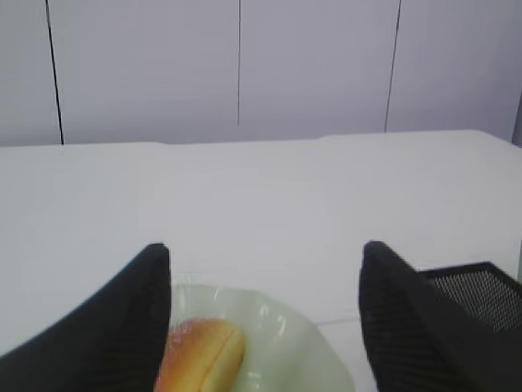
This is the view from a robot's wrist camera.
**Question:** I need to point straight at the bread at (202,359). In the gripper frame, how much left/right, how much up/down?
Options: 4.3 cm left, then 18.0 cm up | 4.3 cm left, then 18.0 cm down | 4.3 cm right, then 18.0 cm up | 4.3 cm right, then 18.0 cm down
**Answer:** 4.3 cm left, then 18.0 cm down

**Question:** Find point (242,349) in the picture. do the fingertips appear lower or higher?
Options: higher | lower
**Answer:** higher

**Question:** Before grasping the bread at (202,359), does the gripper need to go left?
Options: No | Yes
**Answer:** Yes

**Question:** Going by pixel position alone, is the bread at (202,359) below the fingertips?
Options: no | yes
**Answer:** yes

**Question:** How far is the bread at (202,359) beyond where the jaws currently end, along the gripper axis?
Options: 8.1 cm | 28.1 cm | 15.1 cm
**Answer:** 15.1 cm

